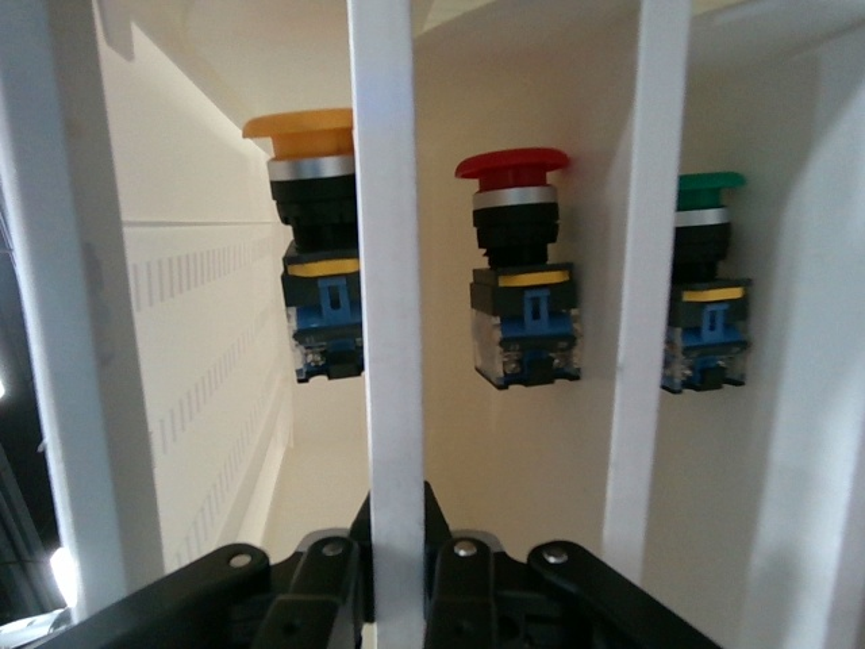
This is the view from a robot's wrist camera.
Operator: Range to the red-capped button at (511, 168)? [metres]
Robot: The estimated depth of the red-capped button at (511, 168) from the camera is 0.169 m.
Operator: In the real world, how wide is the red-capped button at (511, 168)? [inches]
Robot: A grasp on the red-capped button at (511, 168) requires a jaw opening of about 0.5 in.
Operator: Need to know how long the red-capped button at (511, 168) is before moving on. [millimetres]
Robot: From one end to the other, the red-capped button at (511, 168) is roughly 37 mm.
